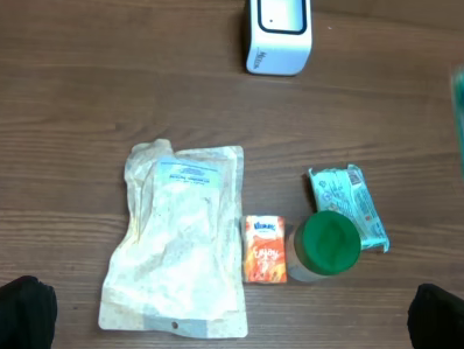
Query: How far away from the viewer does the pale pouch at <174, 281> sit?
[A] 220 millimetres
[B] 406 millimetres
Result: [B]
Query: Give an estimate of the overall length of the packet at <265, 263>.
[A] 111 millimetres
[B] 75 millimetres
Result: [B]
Query: Could you tell me the width of the packet at <265, 263>?
[A] 46 millimetres
[B] 21 millimetres
Result: [A]
Query: How far does the white barcode scanner lie from the point of view of this shot?
[A] 346 millimetres
[B] 522 millimetres
[C] 152 millimetres
[D] 230 millimetres
Result: [B]
Query: how far is it the packet at <265, 263> to the pale pouch at <174, 281>
[A] 53 millimetres
[B] 104 millimetres
[C] 146 millimetres
[D] 74 millimetres
Result: [B]
Query: How far is the packet at <265, 263> from me, looking through this camera?
[A] 163 millimetres
[B] 265 millimetres
[C] 100 millimetres
[D] 431 millimetres
Result: [D]
